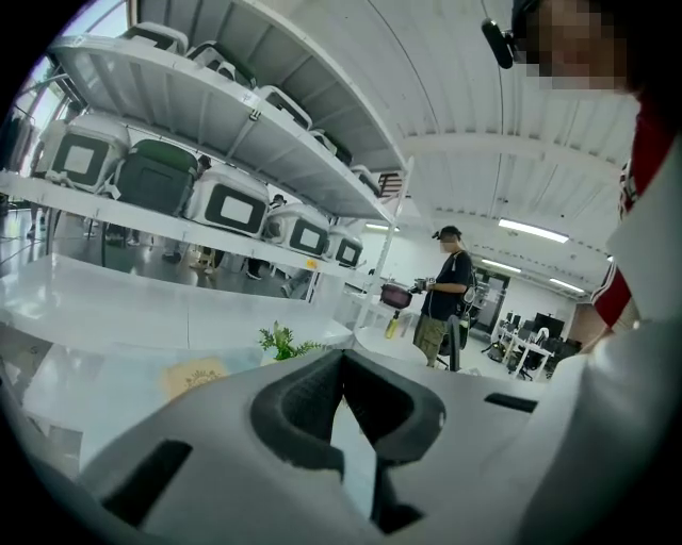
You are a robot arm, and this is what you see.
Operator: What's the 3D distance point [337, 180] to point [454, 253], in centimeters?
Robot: About 142.8 cm.
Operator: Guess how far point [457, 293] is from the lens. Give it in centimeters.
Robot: About 130.6 cm.
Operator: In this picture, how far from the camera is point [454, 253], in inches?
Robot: About 57.9 in.
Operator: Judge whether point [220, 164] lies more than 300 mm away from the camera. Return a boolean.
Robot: True
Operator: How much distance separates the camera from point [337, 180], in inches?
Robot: About 29.7 in.
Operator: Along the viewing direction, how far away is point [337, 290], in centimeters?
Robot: About 154.8 cm.
